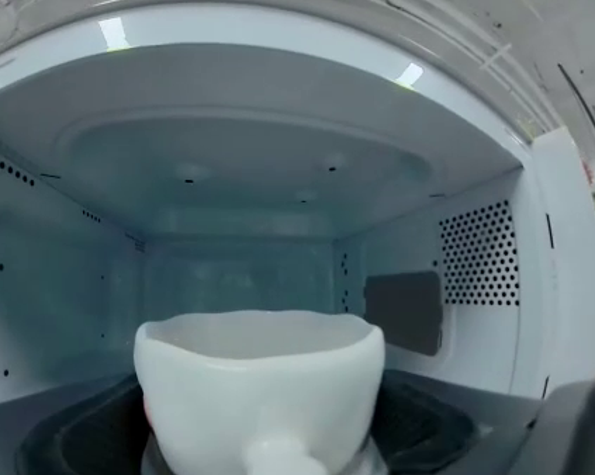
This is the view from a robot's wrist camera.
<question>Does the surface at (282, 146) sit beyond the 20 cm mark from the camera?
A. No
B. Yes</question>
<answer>A</answer>
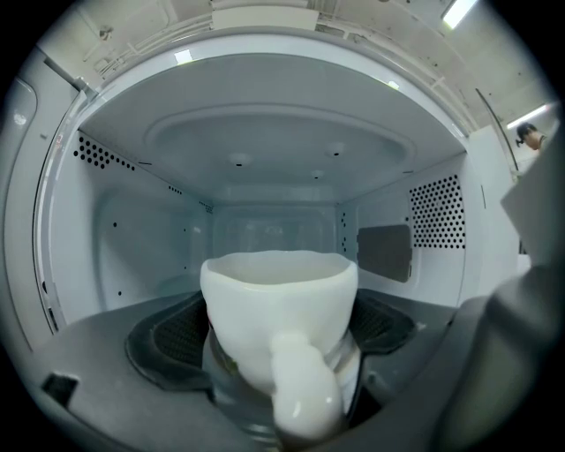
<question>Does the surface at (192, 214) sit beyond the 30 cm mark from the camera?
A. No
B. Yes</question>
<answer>A</answer>
